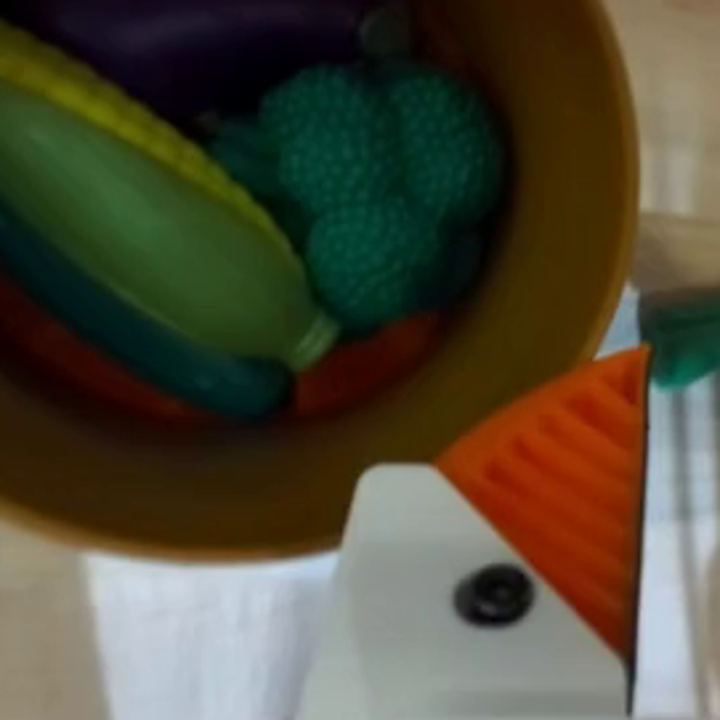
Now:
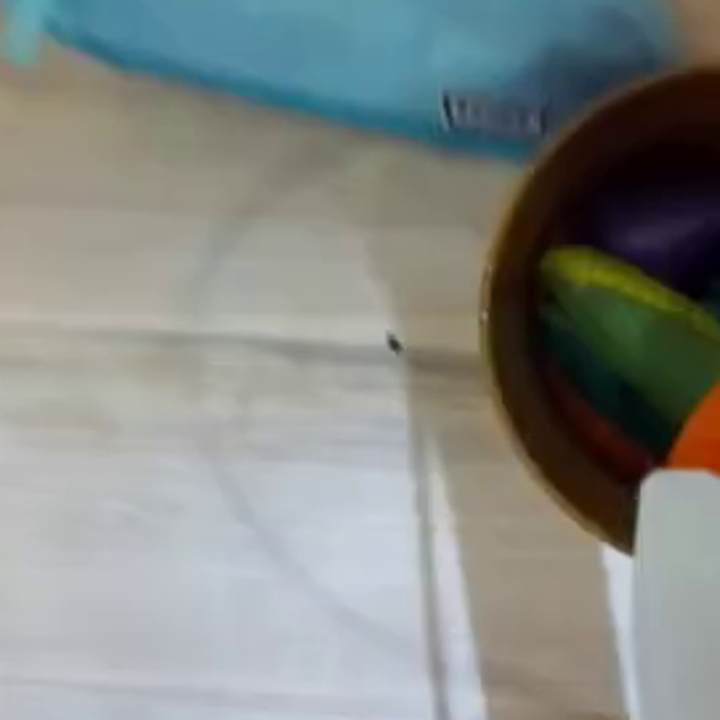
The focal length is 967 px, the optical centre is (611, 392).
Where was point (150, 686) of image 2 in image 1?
out of view
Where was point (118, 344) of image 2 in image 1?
out of view
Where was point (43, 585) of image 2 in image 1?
out of view
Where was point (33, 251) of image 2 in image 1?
out of view
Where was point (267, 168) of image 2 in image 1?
out of view
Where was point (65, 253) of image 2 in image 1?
out of view
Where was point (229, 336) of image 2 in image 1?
out of view
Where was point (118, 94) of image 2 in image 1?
out of view
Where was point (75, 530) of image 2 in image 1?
out of view
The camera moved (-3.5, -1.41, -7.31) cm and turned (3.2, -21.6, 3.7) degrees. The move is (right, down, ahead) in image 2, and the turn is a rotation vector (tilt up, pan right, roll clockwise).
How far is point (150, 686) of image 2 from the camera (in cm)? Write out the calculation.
Same point in image 1: out of view, so can't triangulate
Estimated depth ≈ 34.8 cm
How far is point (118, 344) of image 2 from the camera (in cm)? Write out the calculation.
Same point in image 1: out of view, so can't triangulate
Estimated depth ≈ 34.5 cm
